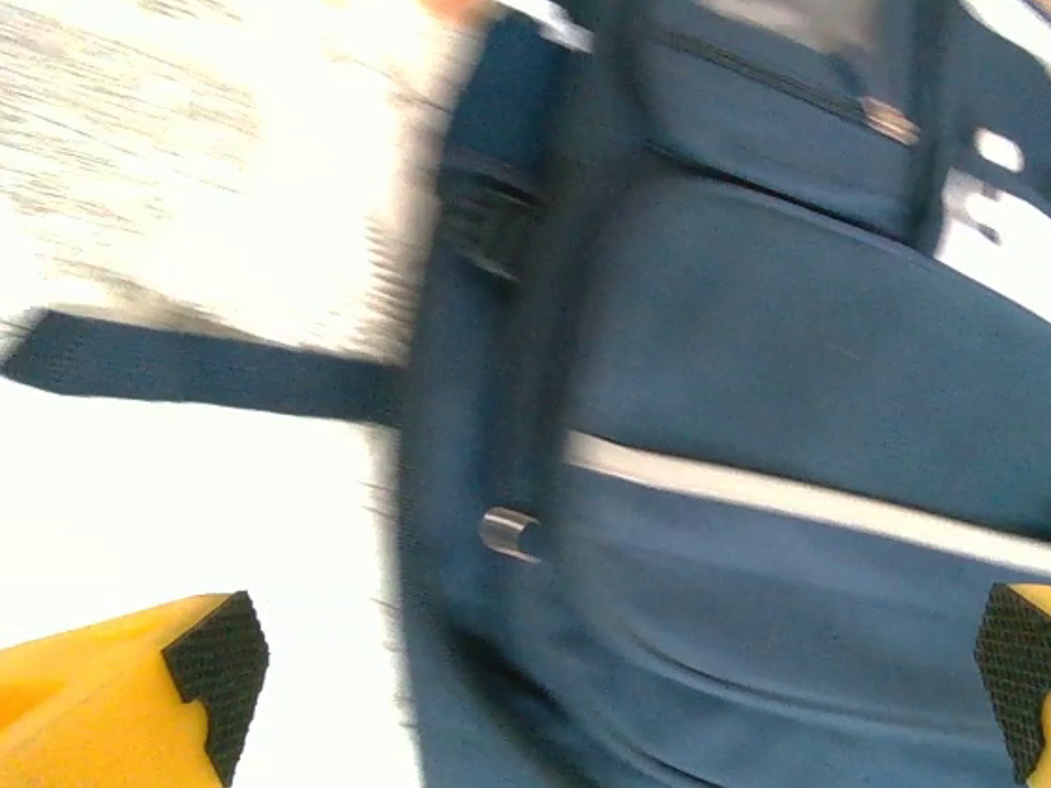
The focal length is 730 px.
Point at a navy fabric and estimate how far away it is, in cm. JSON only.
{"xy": [72, 355], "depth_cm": 23.9}
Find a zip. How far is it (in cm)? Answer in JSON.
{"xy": [877, 115], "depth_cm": 29.4}
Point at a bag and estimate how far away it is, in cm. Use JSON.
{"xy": [777, 374], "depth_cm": 23.4}
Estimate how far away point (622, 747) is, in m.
0.21
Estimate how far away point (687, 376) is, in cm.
22.4
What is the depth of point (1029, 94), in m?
0.34
